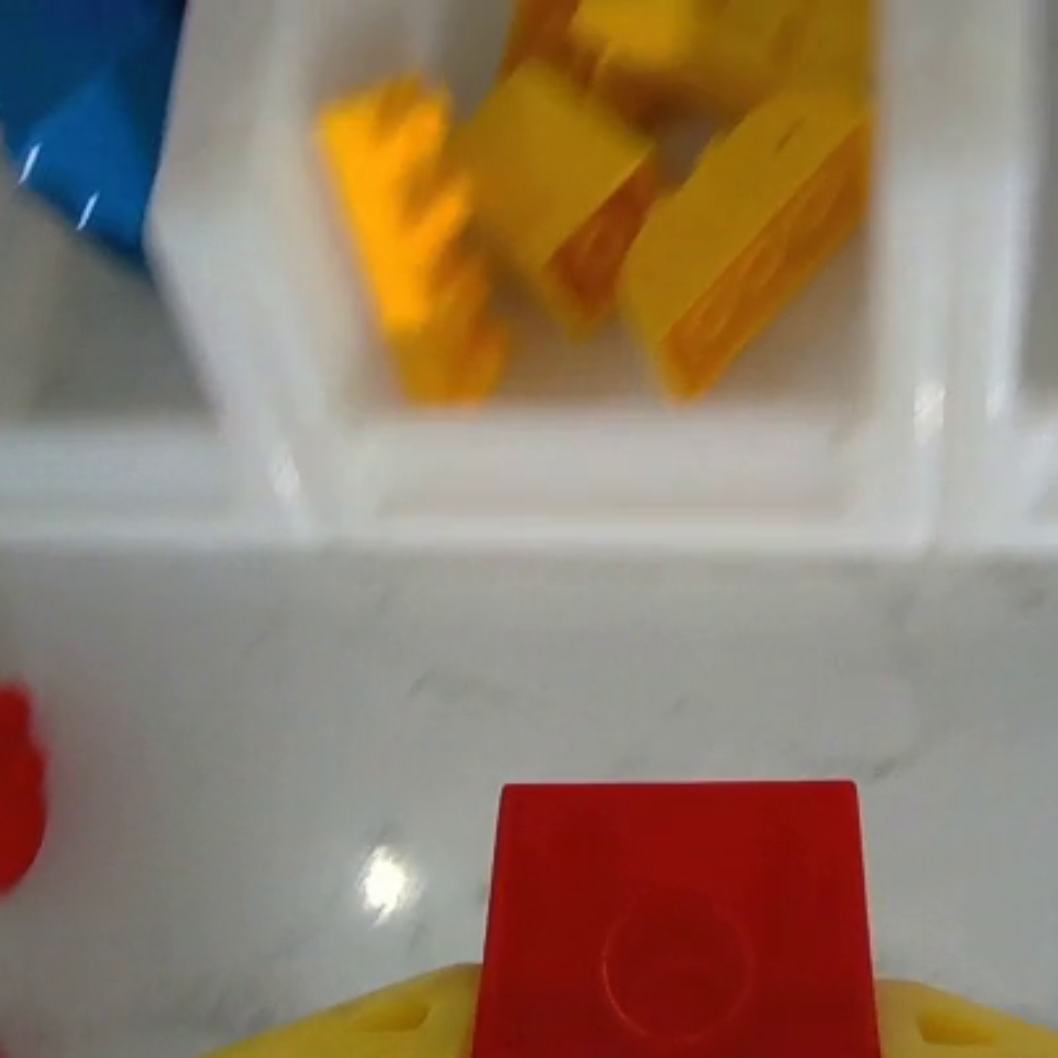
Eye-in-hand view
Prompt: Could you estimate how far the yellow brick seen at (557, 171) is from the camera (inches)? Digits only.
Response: 8.2

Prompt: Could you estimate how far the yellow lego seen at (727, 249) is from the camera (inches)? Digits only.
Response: 7.8

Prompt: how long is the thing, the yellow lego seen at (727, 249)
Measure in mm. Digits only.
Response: 62

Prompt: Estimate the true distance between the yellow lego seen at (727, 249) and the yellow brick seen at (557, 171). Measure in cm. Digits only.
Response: 4.1

